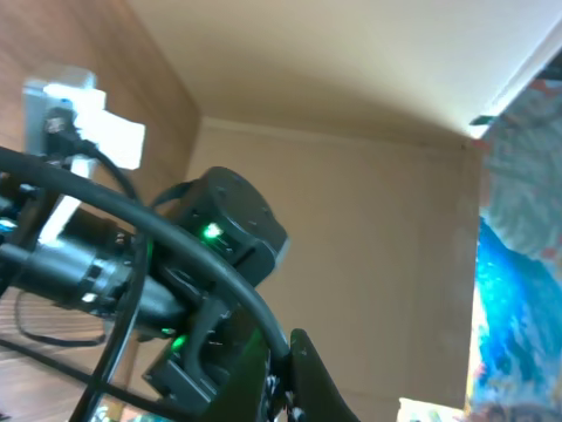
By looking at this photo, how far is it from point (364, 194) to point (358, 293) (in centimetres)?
25.5

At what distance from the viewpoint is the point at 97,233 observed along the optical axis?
0.734ft

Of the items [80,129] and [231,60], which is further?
[231,60]

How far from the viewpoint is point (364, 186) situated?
990mm

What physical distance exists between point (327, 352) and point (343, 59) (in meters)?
0.655

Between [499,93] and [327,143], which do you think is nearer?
[499,93]

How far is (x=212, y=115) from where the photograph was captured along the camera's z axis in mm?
1091

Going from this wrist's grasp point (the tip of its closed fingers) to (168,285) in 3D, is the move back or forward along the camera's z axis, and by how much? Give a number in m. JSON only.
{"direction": "forward", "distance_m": 0.144}

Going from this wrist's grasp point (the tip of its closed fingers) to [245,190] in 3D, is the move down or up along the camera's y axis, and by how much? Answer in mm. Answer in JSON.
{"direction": "up", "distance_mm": 47}

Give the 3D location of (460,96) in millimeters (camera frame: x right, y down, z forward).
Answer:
(386, -245, 808)

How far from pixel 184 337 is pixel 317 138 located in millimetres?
866

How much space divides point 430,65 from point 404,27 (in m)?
0.112

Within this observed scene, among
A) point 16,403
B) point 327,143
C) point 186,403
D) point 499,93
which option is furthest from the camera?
point 327,143

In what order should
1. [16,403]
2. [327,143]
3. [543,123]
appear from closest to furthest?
[16,403] → [327,143] → [543,123]

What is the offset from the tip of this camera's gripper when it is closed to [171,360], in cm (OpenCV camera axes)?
(-6.7, 5.7, 13.6)

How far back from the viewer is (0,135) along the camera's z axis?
1.683 ft

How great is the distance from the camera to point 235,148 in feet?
3.511

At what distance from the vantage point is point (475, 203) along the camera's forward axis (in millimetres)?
934

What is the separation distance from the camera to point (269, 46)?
0.761 meters

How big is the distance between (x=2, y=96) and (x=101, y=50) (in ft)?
0.706

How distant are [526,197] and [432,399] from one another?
2.031 meters

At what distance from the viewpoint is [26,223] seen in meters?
0.195

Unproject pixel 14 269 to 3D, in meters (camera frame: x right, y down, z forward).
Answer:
(-0.138, 0.030, 0.196)

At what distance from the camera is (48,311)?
0.648 m

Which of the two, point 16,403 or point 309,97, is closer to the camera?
point 16,403

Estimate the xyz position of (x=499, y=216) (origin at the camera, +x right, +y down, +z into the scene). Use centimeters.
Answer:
(137.9, 3.3, 237.2)

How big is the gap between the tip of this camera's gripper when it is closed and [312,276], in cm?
86.7
